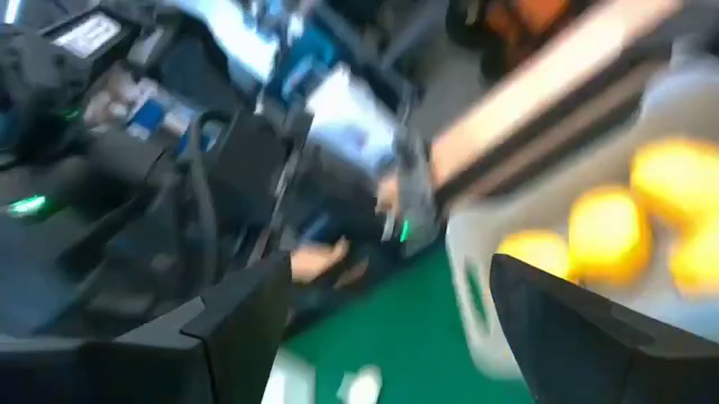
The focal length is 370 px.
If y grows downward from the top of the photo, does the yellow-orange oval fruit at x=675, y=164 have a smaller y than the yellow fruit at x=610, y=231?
Yes
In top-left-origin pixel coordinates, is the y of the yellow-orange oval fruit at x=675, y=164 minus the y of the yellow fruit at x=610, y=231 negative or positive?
Negative
